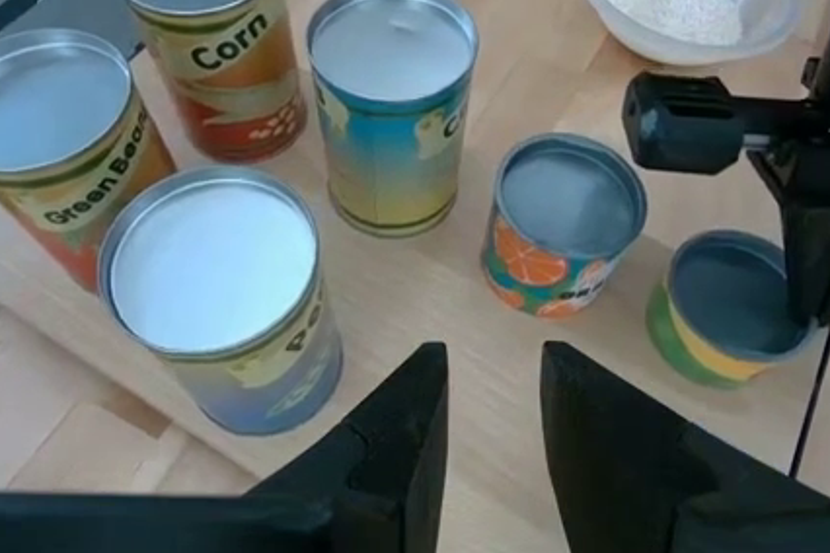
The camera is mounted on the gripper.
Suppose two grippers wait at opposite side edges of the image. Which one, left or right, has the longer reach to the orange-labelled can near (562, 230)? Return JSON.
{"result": "left"}

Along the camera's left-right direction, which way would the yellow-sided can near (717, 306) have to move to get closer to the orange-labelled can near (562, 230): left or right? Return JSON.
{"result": "left"}

